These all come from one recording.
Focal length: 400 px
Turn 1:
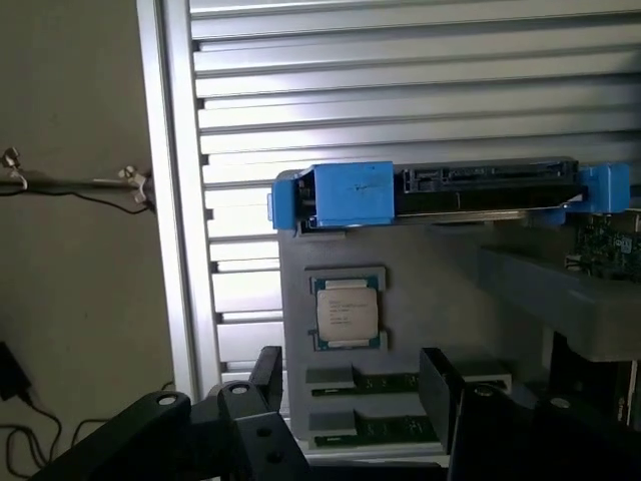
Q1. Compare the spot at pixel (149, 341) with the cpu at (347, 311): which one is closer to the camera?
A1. the cpu at (347, 311)

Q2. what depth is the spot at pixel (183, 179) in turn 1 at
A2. about 290 millimeters

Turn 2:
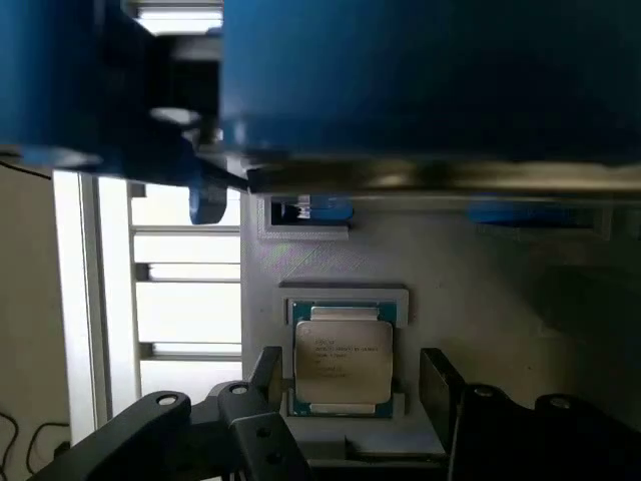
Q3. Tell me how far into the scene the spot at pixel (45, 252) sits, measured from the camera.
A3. about 1025 millimeters

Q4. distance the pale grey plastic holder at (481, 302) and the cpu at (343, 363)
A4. about 69 millimeters

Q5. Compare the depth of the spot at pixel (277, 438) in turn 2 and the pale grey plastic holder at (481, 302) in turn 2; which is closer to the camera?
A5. the spot at pixel (277, 438) in turn 2

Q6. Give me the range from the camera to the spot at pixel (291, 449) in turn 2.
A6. about 75 millimeters

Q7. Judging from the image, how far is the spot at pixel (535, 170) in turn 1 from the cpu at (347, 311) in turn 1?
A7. about 168 millimeters

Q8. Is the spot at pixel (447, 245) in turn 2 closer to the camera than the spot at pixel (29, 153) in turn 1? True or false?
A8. true

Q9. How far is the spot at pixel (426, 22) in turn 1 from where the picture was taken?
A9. about 273 millimeters

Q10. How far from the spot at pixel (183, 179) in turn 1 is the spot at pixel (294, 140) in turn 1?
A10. about 87 millimeters

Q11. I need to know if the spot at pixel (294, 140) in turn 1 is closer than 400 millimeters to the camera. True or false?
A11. true

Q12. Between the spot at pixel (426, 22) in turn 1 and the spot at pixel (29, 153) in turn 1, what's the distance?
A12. about 1236 millimeters

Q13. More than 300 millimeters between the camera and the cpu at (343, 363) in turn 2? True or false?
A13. false

